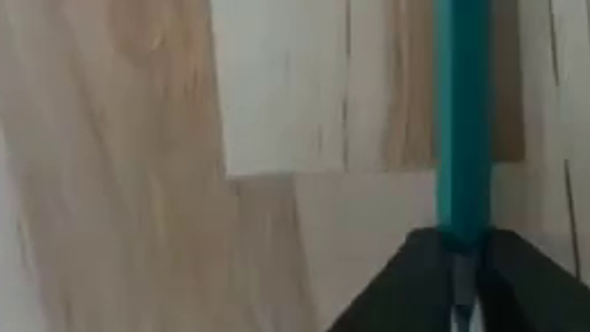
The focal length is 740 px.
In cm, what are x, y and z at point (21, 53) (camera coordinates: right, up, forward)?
(-3.4, 1.5, 10.0)

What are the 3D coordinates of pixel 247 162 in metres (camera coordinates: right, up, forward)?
(-0.006, 0.001, 0.097)

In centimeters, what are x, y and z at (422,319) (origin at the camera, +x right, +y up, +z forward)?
(1.3, -1.6, 7.4)

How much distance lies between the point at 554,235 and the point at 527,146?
0.012 m

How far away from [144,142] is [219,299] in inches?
0.90

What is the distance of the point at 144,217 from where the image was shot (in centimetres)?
10.1

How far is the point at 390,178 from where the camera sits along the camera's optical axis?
0.308 ft

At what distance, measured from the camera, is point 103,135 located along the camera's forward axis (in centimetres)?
10.0

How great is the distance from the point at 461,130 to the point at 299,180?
22 mm

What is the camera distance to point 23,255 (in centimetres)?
10.5

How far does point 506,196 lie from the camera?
0.091m

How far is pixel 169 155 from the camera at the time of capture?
0.099 metres

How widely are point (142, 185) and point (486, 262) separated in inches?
1.79

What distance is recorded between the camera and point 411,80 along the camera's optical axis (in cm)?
9.1

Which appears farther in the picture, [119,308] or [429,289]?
[119,308]

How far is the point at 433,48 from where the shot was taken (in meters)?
0.089

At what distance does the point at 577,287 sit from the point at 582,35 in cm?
3.1

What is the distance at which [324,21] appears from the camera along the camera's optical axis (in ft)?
0.300

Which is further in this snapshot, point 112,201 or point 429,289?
point 112,201

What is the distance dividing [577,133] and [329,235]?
34 millimetres

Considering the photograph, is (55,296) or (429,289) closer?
(429,289)
